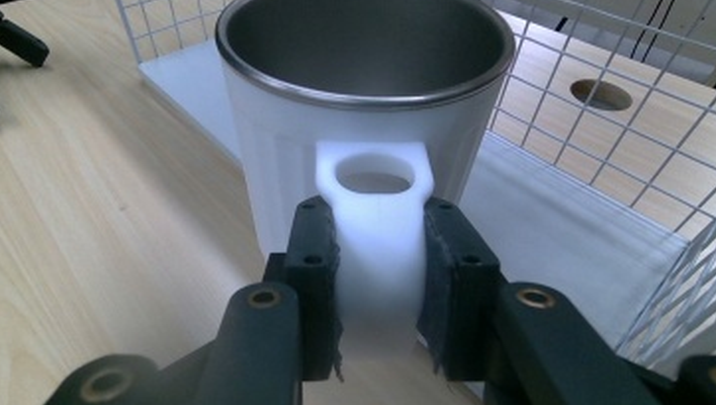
How much is the distance from the point at [653, 159] to the point at [473, 95], in millimetres? Roughly is fine. Just the number.
291

Is the gap between the camera and the point at [689, 109] smaller than 200 mm? Reply YES or NO.
NO.

Between the point at [36, 50] and the point at [398, 305], what's the distance, in millimetres? Roughly is fine. Just the number.
446

Distance of the point at [36, 50] from the lens, in millimetres? Roughly is fine. Just the number.
374

what is distance of the point at [64, 295] to the camera
Answer in millimetres. Roughly is fine. Just the number.
224

Range to the point at [653, 159], in millimetres? Roughly is fine. Just the number.
322

